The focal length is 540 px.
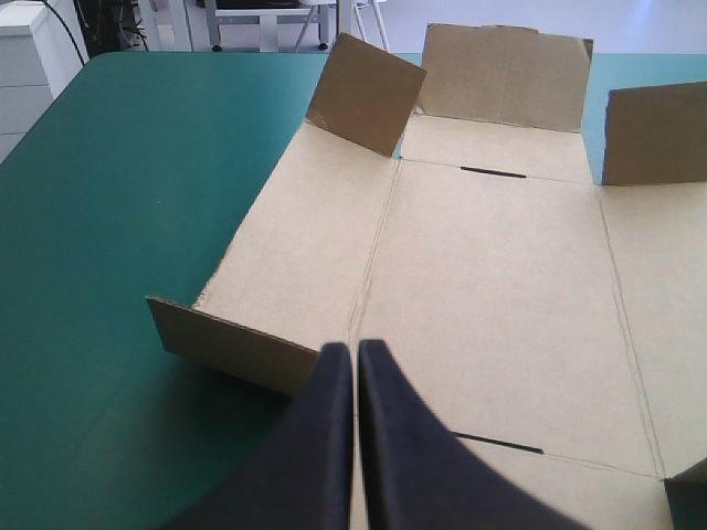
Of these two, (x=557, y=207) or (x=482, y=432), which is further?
(x=557, y=207)

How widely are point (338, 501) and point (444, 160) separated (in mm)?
476

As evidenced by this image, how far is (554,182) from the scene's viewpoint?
494 mm

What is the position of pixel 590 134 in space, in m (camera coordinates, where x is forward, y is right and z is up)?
(0.568, 0.249, 0.107)

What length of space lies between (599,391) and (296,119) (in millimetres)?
391

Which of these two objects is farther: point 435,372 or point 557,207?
point 557,207

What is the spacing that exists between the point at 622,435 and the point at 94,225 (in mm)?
398

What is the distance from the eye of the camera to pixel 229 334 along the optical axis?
27.7 centimetres

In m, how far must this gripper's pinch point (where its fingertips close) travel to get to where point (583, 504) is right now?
0.220

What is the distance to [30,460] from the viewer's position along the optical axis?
0.290 m

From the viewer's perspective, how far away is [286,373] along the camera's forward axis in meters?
0.288

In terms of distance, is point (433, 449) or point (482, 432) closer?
point (433, 449)

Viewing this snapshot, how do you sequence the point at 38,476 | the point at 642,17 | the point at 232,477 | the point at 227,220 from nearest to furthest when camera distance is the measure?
the point at 232,477 < the point at 38,476 < the point at 227,220 < the point at 642,17

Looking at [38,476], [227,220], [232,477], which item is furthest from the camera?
[227,220]

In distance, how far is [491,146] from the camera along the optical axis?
1.776 feet

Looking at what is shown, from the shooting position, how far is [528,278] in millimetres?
399

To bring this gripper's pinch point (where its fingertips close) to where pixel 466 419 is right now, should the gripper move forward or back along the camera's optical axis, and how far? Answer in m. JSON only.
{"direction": "forward", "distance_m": 0.191}

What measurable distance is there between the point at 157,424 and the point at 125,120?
1.219ft

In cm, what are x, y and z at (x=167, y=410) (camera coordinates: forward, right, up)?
(31.4, -10.4, -9.9)

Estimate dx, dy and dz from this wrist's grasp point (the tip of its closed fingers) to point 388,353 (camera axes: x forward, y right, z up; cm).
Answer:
(-1.4, 0.6, 0.9)

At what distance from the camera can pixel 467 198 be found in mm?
474

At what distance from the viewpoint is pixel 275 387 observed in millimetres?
305

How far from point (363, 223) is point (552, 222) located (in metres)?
0.157

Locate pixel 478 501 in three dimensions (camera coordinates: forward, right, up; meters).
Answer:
(0.062, 0.015, -0.030)

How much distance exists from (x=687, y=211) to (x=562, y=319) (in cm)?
18.7

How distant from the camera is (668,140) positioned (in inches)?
18.05

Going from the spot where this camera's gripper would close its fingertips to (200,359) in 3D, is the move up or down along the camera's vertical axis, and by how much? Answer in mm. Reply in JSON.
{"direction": "down", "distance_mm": 38}
